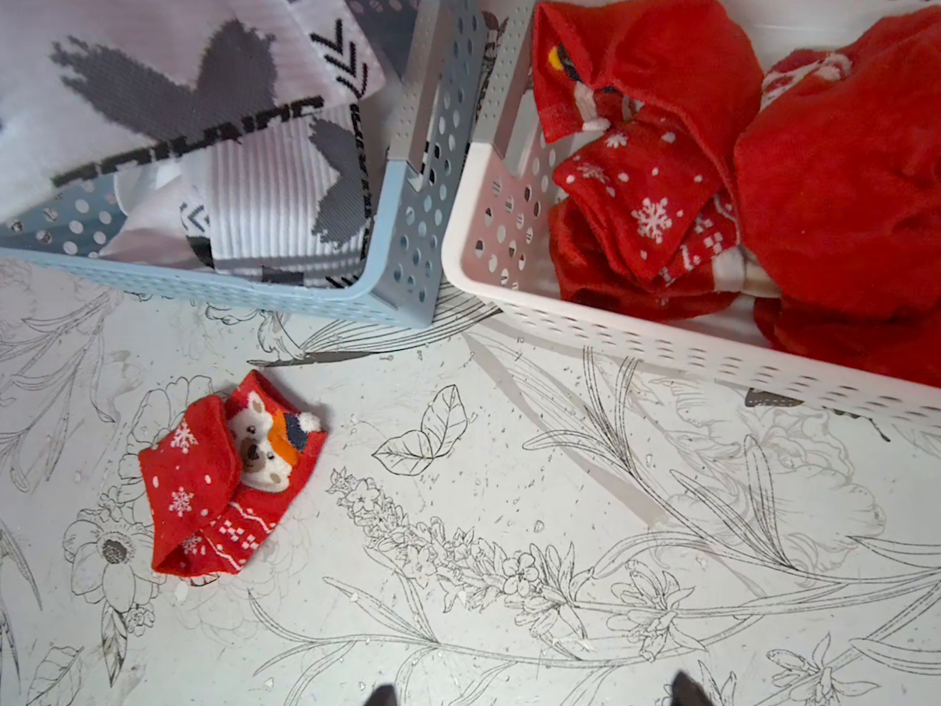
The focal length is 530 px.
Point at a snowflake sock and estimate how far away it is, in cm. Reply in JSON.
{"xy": [227, 470], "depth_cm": 32.0}
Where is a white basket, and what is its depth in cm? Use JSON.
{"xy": [798, 2], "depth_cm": 27.6}
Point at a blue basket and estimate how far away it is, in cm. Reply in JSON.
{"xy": [424, 158], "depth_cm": 26.8}
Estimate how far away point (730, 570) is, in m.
0.263
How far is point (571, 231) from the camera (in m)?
0.259
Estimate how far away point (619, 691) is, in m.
0.269
